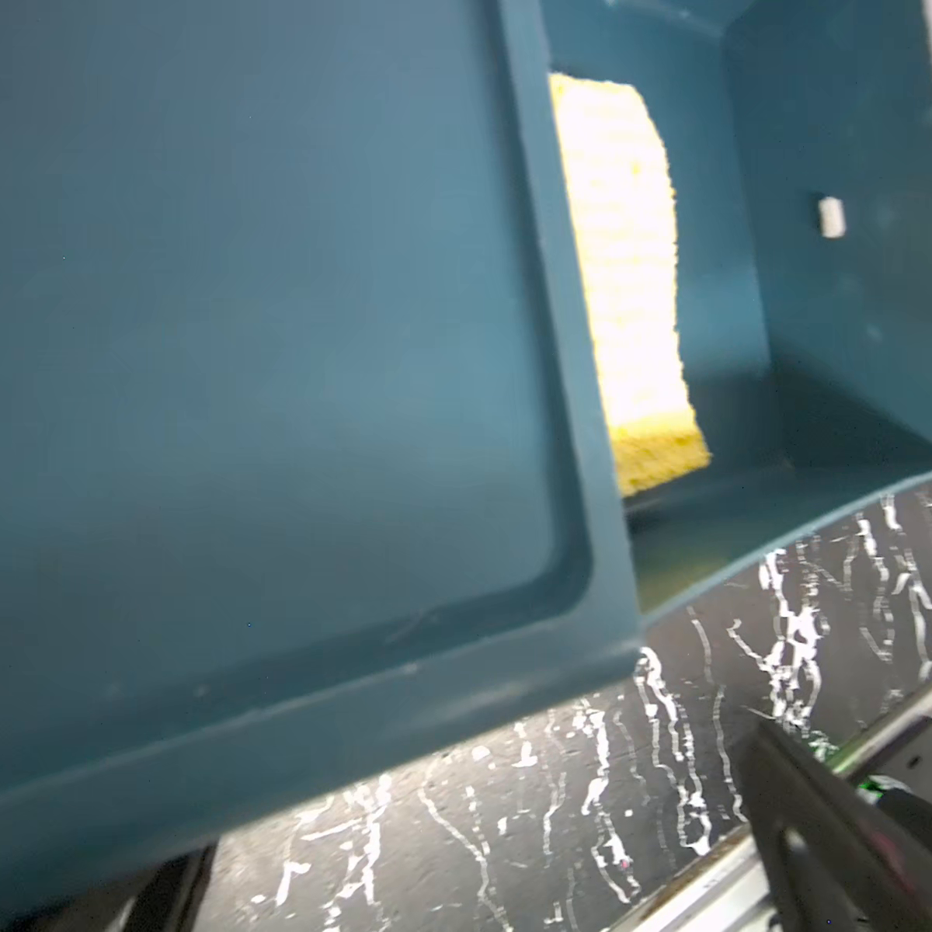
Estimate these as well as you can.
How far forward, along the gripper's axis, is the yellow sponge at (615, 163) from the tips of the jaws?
Close to 0.102 m.
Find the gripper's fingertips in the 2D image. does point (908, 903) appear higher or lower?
Point (908, 903) is lower in the 2D image.
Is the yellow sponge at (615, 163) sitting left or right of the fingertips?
Right, I think.
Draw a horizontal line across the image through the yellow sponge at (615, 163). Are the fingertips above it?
No.
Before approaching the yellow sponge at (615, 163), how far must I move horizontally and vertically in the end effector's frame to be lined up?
It's 0.034 m right and 0.091 m up.
